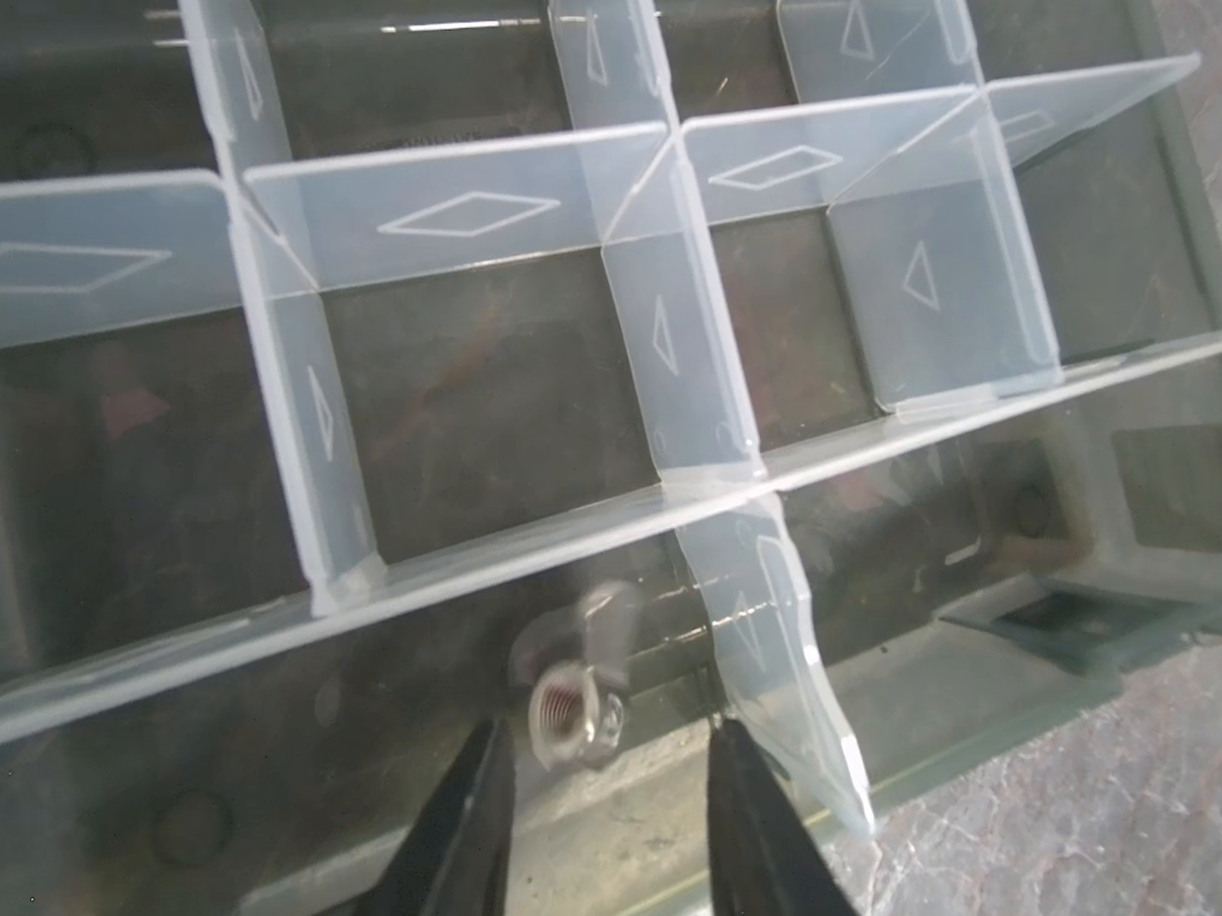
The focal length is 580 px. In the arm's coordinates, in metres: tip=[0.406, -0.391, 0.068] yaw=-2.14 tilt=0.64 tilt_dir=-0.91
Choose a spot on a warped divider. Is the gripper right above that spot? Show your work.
Warped divider: at (779, 643)
Spot straight below the gripper: (552, 680)
Offset right in the image ≈ 0.037 m
Offset up in the image ≈ 0.014 m
Image right, in the arm's axes = (cos(yaw), sin(yaw)) = (cos(-2.14), sin(-2.14)) = (-0.539, -0.842)
Image up, in the arm's axes = (-sin(yaw), cos(yaw)) = (0.842, -0.539)
Move = offset right × image right + offset up × image up = 0.037 × (-0.539, -0.842) + 0.014 × (0.842, -0.539) = (-0.008, -0.039) m
Target = tip + move = (0.406, -0.391) + (-0.008, -0.039) = (0.398, -0.430) m
Distance to move = √((-0.008)² + (-0.039)²) = 0.040 m
Lined up (within 0.02 m)? 0.040 ≥ 0.02, so no
